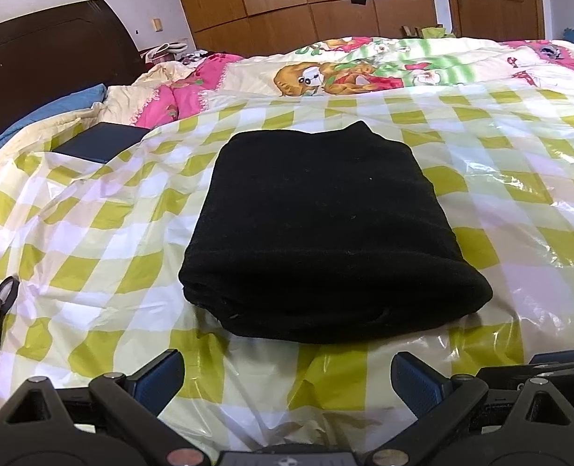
What's the camera depth reading for the point at (296, 234)?
233 millimetres.

distance from camera to the point at (207, 260)?
216 millimetres.

Estimate the camera's range to the green-and-white checked plastic sheet at (541, 210).
283 millimetres.

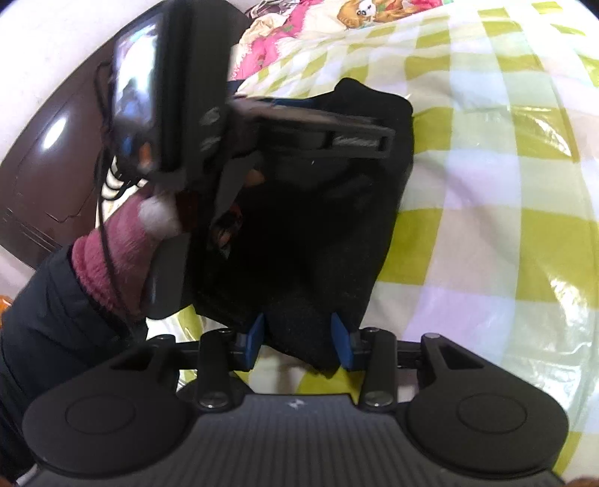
What's the camera depth reading for the point at (355, 164)?
194 millimetres.

distance from camera to the checked sheet at (487, 224)?
134 millimetres.

Estimate the camera's range to the pants at (329, 224).
186 millimetres.

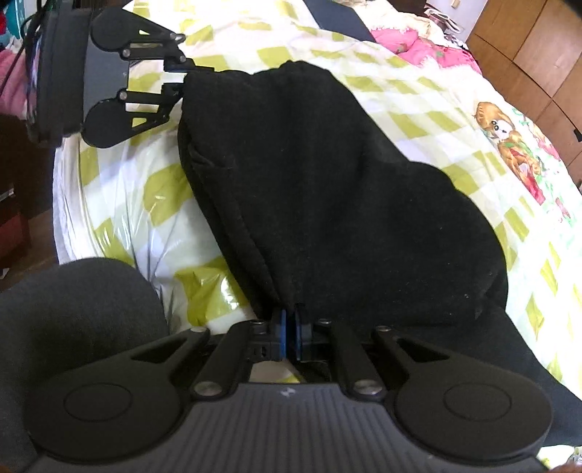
What's the camera depth reading for the yellow-green checked cover at (418, 109)?
383 millimetres.

distance from camera to the point at (177, 232)?
205 millimetres.

Estimate the camera's range to the point at (496, 203).
299 millimetres.

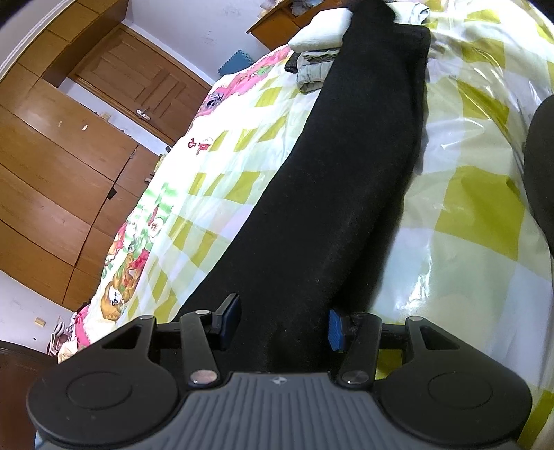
What's the camera depth reading for the yellow-and-white checked bedspread at (467, 215)?
122 millimetres.

distance from camera to the point at (89, 164)?
1711 millimetres.

Estimate the camera's range to the point at (415, 194).
153 millimetres.

